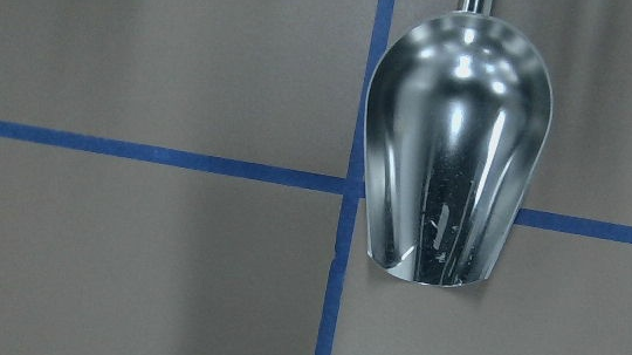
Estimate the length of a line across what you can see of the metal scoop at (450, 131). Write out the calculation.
Physical span ≈ 14.7 cm
Edges: (396, 277), (493, 17)
Span in pixels = √((493 - 396)² + (277 - 17)²) = 278 px
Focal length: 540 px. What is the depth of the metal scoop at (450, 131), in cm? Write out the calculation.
Depth = focal length × physical span / span in pixels = 540 × 14.7 / 278 = 28.6 cm
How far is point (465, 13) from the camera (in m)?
0.276
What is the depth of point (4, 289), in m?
0.343
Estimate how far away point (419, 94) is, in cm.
28.8
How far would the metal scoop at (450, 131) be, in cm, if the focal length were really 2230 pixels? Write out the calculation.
Depth = focal length × physical span / span in pixels = 2230 × 14.7 / 278 = 117.9 cm
